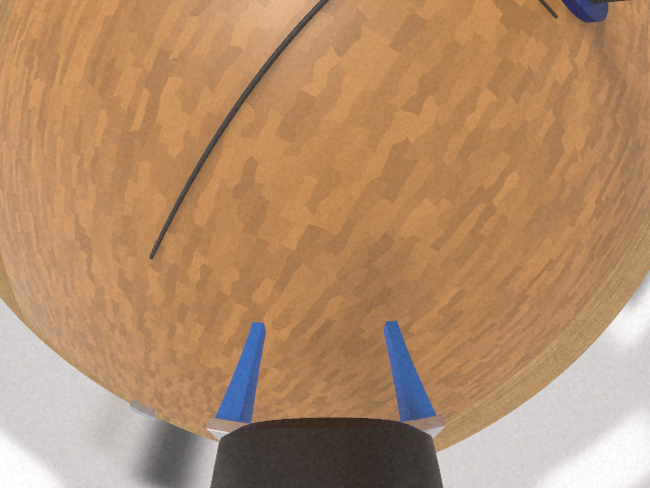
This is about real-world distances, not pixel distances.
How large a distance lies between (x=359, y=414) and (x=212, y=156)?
419 millimetres

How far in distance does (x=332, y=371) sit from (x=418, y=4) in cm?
37.2

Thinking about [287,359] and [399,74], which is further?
[287,359]

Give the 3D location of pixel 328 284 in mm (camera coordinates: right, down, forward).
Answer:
(3, 35, 225)

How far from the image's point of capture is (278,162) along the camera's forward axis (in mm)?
174

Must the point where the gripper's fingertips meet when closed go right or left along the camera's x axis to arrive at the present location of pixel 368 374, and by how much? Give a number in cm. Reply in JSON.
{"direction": "right", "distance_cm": 5.5}

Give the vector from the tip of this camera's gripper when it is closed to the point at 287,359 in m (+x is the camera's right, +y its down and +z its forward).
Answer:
(-0.043, 0.089, 0.144)

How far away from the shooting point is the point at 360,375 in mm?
298

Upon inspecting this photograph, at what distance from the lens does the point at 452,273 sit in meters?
0.221

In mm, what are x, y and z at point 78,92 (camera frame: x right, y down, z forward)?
(-227, -140, 128)

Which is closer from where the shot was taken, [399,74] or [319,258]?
[399,74]

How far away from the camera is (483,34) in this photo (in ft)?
0.393

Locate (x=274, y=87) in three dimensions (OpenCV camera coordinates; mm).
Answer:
(-34, -104, 148)

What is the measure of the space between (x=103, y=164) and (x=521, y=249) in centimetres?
41.1

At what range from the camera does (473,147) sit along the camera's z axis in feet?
0.541

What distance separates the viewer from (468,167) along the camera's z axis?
0.566 feet

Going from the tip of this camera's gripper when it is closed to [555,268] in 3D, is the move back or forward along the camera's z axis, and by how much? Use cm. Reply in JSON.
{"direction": "forward", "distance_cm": 8.6}

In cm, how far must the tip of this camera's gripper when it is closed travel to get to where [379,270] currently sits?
9.8

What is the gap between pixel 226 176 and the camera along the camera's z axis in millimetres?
178

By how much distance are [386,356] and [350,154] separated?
0.229m

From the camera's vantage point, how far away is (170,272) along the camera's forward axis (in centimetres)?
22.1

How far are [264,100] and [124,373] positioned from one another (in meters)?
0.518

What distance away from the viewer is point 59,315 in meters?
0.277

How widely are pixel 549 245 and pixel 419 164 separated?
0.189 m
